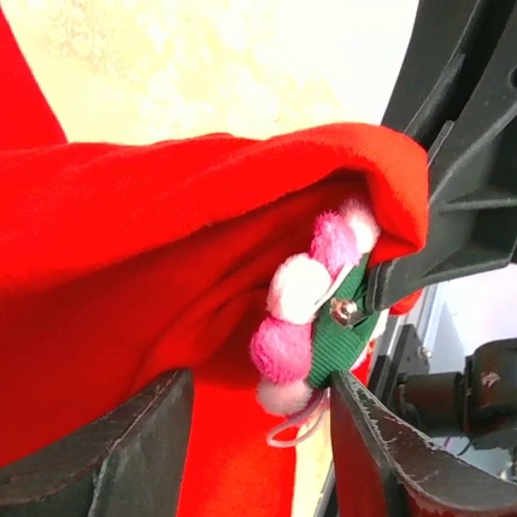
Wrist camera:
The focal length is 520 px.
Give me the depth of the red cloth seen at x=11, y=270. In cm, please.

12.5 centimeters

So how far away from us is the white pompom seen at x=303, y=280 in this picture in cm?

12.3 centimeters

How wide does the hand have to open to take the white pompom seen at x=303, y=280 in cm?

1.3 centimeters

